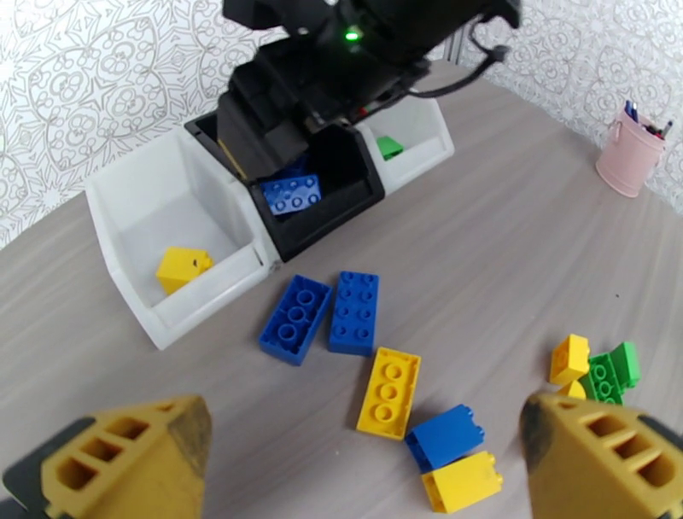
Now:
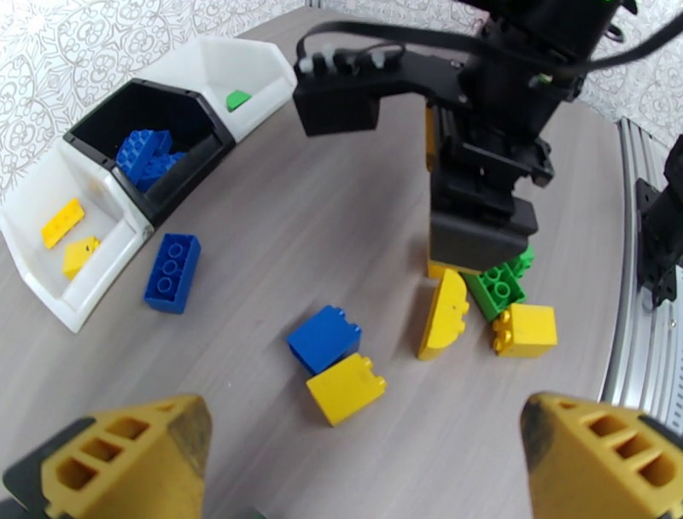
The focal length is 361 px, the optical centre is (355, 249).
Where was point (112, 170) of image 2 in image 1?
[250, 188]
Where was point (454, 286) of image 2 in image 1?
[576, 397]
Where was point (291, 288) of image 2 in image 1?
[422, 367]
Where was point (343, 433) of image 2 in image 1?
[441, 518]
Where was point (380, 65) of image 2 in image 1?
moved
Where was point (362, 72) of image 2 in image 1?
moved
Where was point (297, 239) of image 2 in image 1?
[435, 317]
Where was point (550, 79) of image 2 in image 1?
moved
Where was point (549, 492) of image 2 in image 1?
on the gripper
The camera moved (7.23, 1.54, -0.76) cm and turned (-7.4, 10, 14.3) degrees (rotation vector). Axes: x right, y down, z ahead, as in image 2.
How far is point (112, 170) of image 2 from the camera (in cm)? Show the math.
Same point in image 1: (250, 188)
Lens distortion: too large to triangulate
Depth ≈ 24.2 cm
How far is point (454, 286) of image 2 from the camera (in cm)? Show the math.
Same point in image 1: (576, 397)
Lens distortion: too large to triangulate
Depth ≈ 25.4 cm
